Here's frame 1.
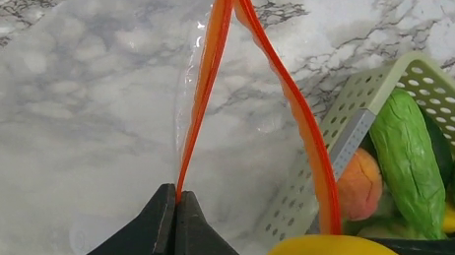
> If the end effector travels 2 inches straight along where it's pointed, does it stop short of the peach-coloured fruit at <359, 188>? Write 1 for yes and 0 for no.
1
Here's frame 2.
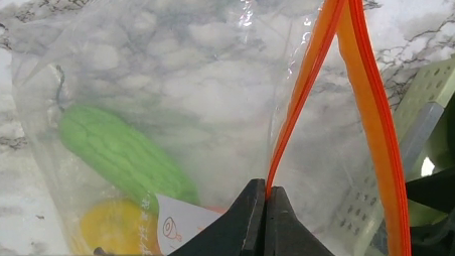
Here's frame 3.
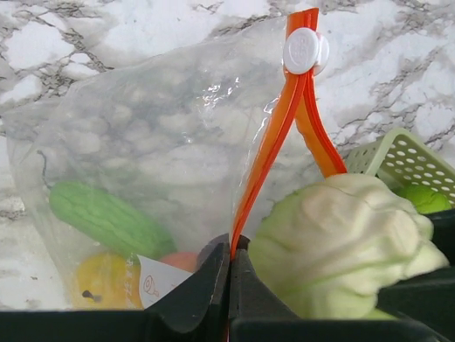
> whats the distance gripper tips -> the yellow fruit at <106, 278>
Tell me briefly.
8.5 inches, roughly.
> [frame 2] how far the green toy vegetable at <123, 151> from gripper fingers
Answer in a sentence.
It's 6.7 inches.
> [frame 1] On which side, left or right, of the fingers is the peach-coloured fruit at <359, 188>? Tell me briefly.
Right, that's it.
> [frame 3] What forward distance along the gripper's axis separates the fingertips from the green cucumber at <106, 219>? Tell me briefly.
Around 4.7 inches forward.
